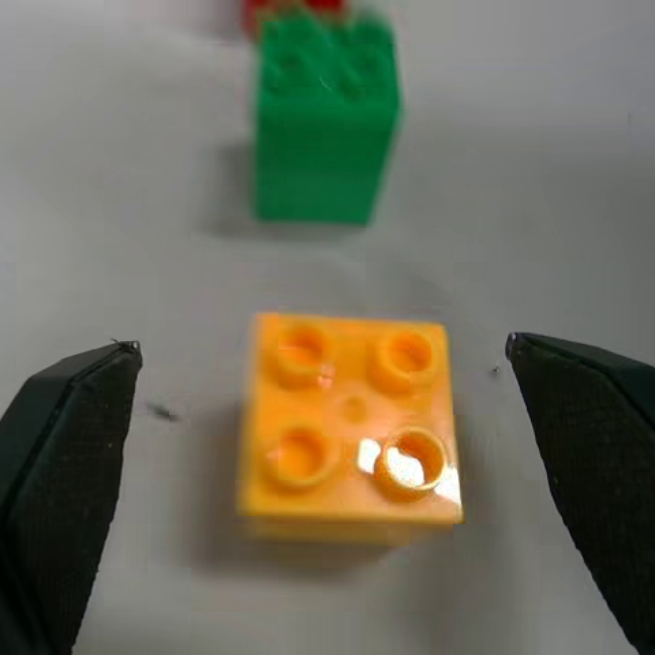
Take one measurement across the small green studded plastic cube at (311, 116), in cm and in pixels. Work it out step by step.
Actual size ≈ 2.9 cm
Opposite edges: (256, 115), (397, 120)
Apparent size = √((397 - 256)² + (120 - 115)²) = 141 px
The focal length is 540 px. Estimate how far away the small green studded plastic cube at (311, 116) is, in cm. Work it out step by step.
Distance = focal length × actual size / apparent size = 540 × 2.9 / 141 = 11.1 cm
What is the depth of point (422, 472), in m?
0.087
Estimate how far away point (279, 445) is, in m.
0.085
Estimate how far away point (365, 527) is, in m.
0.090
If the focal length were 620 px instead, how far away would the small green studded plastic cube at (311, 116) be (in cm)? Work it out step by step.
Distance = focal length × actual size / apparent size = 620 × 2.9 / 141 = 12.8 cm
